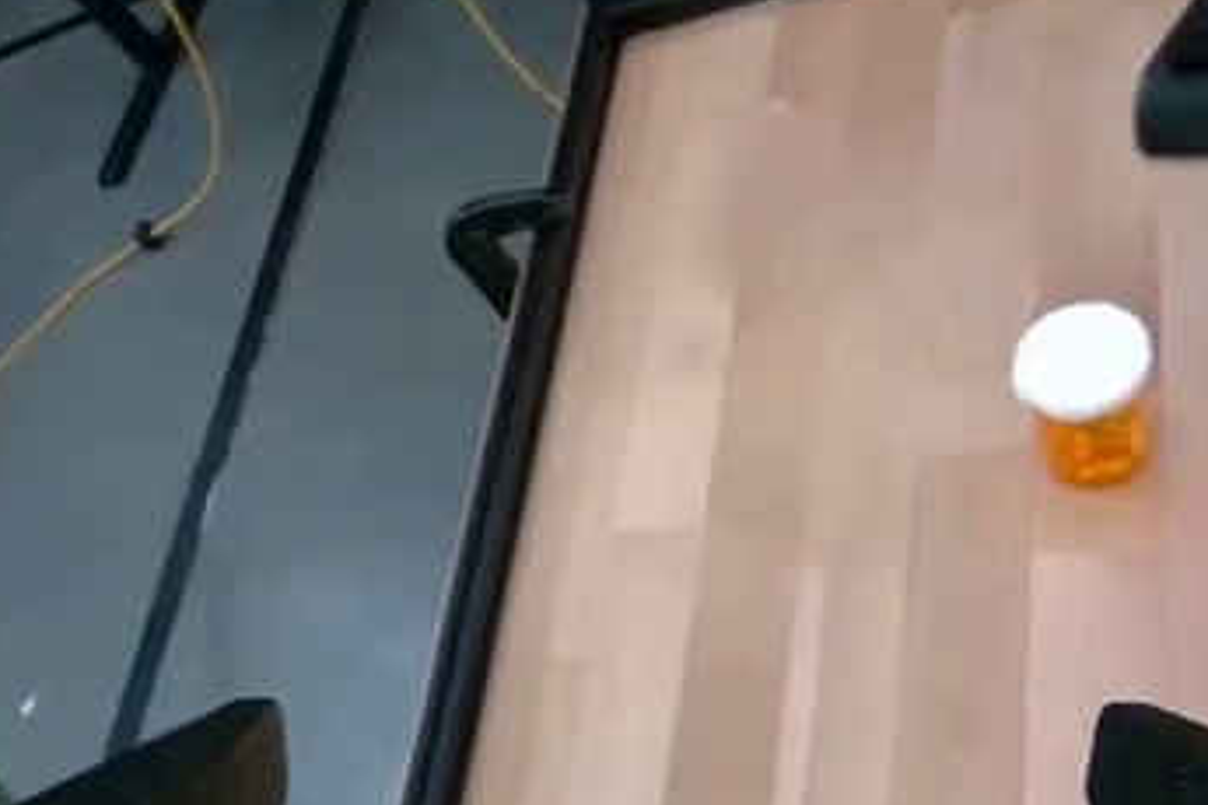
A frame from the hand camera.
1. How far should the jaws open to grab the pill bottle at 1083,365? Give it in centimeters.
4.4cm
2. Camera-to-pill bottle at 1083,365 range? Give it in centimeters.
39.9cm
